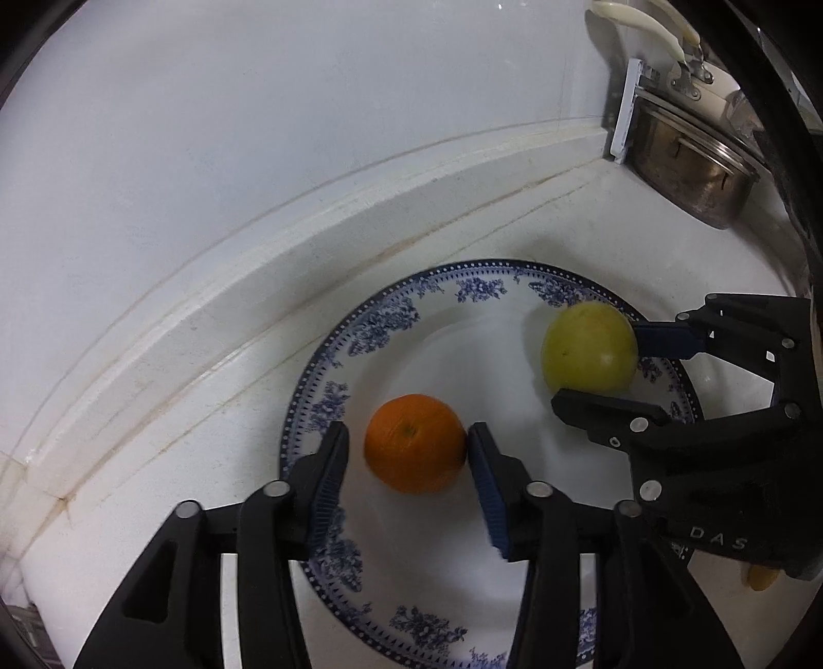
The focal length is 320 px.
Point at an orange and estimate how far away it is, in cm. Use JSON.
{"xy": [415, 437], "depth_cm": 9.9}
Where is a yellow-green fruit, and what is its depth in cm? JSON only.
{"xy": [590, 347], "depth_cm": 11.1}
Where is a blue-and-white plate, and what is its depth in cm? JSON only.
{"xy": [410, 570], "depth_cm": 10.3}
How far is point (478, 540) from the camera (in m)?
0.11
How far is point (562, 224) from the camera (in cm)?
22.5
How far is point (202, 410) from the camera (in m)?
0.15
